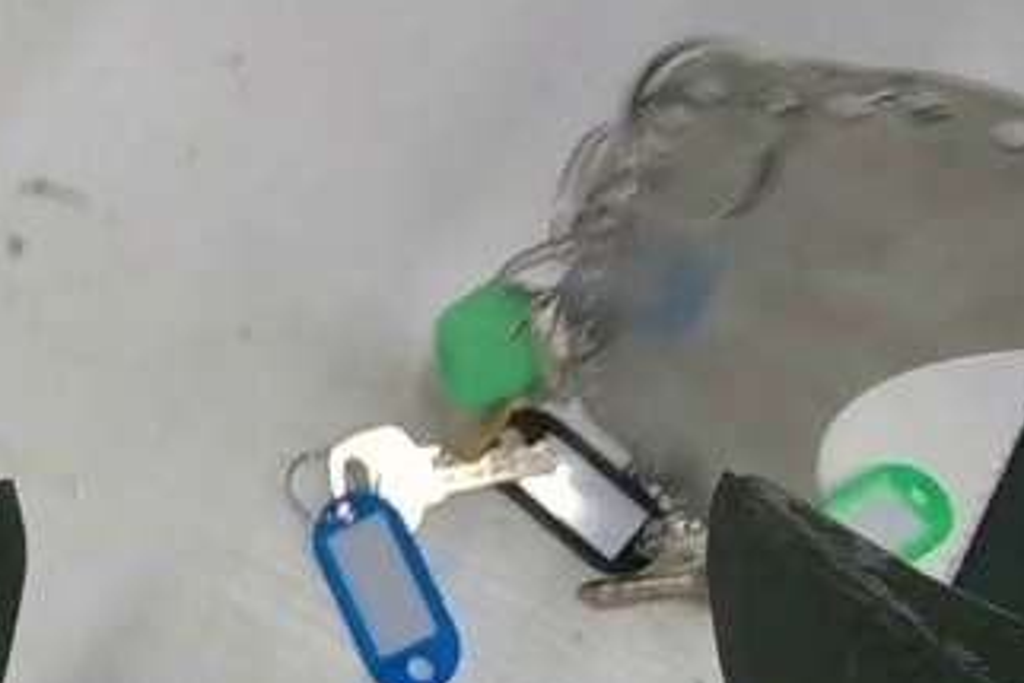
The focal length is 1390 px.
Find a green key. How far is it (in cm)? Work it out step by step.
Position in the image: (892, 503)
Edges: (853, 478), (945, 536)
Size in the image = sqrt((945 - 853)**2 + (536 - 478)**2) = 109 px
Real size ~ 2.5 cm
Depth = focal length * real size / size in the image = 1390 * 2.5 / 109 = 31.9 cm
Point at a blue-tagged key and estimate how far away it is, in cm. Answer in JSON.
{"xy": [367, 551], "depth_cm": 32.0}
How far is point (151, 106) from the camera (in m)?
0.35
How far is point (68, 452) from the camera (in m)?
0.32
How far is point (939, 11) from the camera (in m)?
0.36
